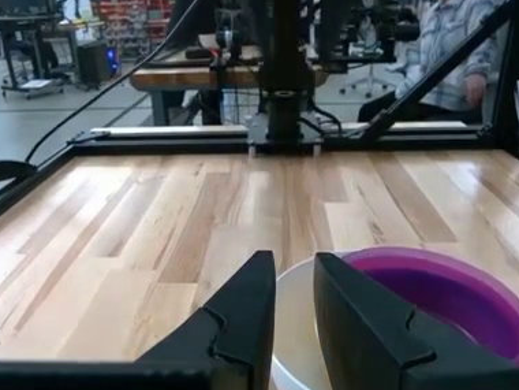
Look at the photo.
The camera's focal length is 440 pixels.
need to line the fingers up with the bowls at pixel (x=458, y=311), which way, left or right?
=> Pretty sure it's right.
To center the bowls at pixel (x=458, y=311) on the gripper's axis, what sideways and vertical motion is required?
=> Go 12.0 centimetres right and 10.8 centimetres down.
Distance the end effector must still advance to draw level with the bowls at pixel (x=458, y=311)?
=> The bowls at pixel (x=458, y=311): 14.9 centimetres.
